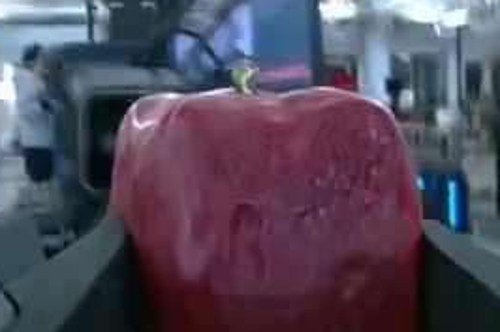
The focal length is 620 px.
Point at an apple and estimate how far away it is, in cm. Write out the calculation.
Position in the image: (267, 267)
Endpoints: (138, 285), (416, 278)
Span in the image = sqrt((416 - 138)^2 + (285 - 278)^2) = 278 px
Physical span: about 4.2 cm
Distance = focal length * physical span / span in the image = 620 * 4.2 / 278 = 9.4 cm
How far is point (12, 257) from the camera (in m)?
0.200
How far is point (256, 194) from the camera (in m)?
0.090
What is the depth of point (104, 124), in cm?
29.3
